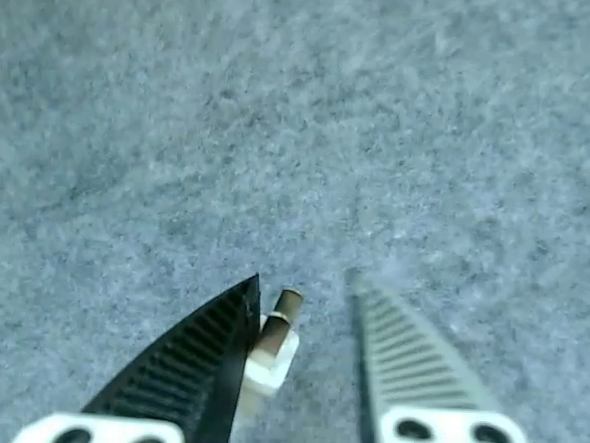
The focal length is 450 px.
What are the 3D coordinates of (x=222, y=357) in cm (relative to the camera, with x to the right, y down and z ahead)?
(-1.6, 3.0, 9.7)

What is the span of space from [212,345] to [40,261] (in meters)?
0.107

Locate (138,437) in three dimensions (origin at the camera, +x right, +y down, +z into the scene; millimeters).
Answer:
(-25, 35, 73)

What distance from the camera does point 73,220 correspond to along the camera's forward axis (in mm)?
167

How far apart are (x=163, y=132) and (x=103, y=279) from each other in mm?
59

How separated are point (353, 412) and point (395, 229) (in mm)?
66

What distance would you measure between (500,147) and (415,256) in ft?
0.136

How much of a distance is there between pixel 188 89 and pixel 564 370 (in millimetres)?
150

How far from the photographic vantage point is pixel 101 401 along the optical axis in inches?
3.20

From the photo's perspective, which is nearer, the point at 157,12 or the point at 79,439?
the point at 79,439

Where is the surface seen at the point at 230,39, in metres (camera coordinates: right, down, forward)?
(-0.021, -0.059, 0.147)

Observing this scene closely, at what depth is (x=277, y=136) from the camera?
0.479 ft

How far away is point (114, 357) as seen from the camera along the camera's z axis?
0.554ft

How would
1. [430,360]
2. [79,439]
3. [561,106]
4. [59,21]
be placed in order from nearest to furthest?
[79,439], [430,360], [561,106], [59,21]

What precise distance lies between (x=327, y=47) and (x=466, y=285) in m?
0.086

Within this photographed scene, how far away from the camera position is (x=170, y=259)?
0.159 metres

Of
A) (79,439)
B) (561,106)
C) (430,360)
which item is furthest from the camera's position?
(561,106)

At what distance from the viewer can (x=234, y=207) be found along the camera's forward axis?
0.497 feet

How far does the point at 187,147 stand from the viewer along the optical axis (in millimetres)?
153

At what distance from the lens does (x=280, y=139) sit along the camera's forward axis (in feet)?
0.478

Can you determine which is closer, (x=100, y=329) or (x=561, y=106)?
(x=561, y=106)

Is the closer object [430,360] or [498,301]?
[430,360]

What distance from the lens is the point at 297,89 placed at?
0.143 metres
